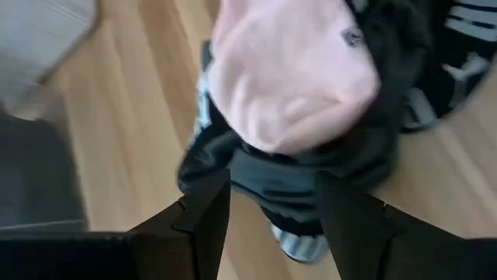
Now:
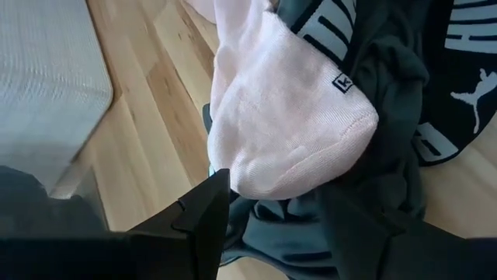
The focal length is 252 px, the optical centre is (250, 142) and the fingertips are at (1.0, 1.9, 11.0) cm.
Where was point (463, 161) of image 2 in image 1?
[436, 134]
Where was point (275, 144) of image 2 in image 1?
[276, 88]
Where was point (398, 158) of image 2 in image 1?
[387, 115]
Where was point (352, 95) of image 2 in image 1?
[358, 51]
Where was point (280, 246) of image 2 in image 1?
[263, 181]
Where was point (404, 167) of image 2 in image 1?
[390, 126]
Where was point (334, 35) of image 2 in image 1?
out of view
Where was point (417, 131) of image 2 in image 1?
[406, 96]
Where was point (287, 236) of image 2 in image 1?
[272, 173]
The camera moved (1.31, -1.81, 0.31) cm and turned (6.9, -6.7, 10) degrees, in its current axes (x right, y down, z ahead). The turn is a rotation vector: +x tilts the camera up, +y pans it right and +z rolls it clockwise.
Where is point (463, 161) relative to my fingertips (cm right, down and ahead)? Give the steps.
In image 1: (436, 134)
Lens distortion: small
Without the rotation = (436, 134) rotated by (-6.9, 6.7, -10) degrees = (483, 127)
Parallax in y = 127 - 161 = -34 px
Pixels from centre = 127 - 142 = -15 px
Depth = (focal length * move down - pixels from centre * move ahead) / parallax = (252 * (-1.81) - (-15) * 0.31) / (-34) = (-456.12 - (-4.65)) / (-34) = -451.47 / (-34) = 13.3 cm
Right of the camera ≈ 11.5 cm
Down from the camera ≈ 1.0 cm
From the fingertips = (right, down, depth) - fingertips = (11.5, 1.0, 13.3) - (1.0, 1.9, 11.0) = (10.5, -0.9, 2.3) cm
If I closed now, would that point be between the fingertips? no
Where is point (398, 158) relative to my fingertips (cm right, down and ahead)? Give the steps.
In image 1: (387, 115)
Lens distortion: small
Without the rotation = (387, 115) rotated by (-6.9, 6.7, -10) degrees = (421, 117)
Parallax in y = 117 - 158 = -41 px
Pixels from centre = 117 - 142 = -25 px
Depth = (focal length * move down - pixels from centre * move ahead) / parallax = (252 * (-1.81) - (-25) * 0.31) / (-41) = (-456.12 - (-7.75)) / (-41) = -448.37 / (-41) = 10.9 cm
Right of the camera = (x - centre x) * depth / focal length = (398 - 250) * 10.9 / 252 = 6.4 cm
Down from the camera = (y - centre y) * depth / focal length = (158 - 142) * 10.9 / 252 = 0.7 cm
From the fingertips = (right, down, depth) - fingertips = (6.4, 0.7, 10.9) - (1.0, 1.9, 11.0) = (5.4, -1.2, -0.1) cm
If I closed now, would that point be between the fingertips? no
